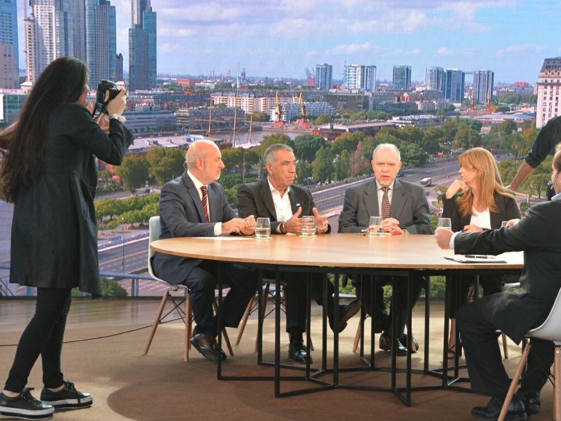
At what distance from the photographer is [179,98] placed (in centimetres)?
841

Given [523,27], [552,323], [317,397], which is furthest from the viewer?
[523,27]

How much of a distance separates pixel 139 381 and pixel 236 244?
92 centimetres

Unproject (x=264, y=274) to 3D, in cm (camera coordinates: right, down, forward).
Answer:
(-10, 39, 504)

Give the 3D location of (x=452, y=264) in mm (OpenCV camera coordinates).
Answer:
(788, 245, 3749)

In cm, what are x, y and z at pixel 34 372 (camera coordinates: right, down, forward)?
(-139, 91, 469)

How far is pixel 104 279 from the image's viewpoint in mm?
7729

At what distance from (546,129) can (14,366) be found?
415 centimetres

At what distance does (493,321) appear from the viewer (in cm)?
368

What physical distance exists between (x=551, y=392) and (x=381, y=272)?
1.27 m

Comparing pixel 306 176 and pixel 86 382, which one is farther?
pixel 306 176

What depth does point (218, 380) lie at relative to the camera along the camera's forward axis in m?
4.57

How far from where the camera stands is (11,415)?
3.75 meters

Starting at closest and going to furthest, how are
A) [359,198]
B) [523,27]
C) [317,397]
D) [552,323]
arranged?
[552,323]
[317,397]
[359,198]
[523,27]

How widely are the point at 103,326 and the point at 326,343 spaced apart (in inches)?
86.3

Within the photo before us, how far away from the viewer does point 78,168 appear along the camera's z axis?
3.77 m

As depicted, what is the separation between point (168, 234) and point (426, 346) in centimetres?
175

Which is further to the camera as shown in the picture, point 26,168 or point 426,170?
point 426,170

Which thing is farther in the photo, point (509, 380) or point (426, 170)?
point (426, 170)

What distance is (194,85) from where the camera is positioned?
8321mm

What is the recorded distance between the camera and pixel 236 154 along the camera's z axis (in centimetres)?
826

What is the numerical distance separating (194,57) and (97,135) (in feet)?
15.3

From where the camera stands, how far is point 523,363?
3668 millimetres
